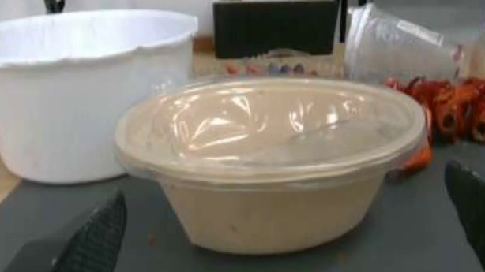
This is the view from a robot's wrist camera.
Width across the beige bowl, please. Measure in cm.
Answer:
Best guess: 15 cm.
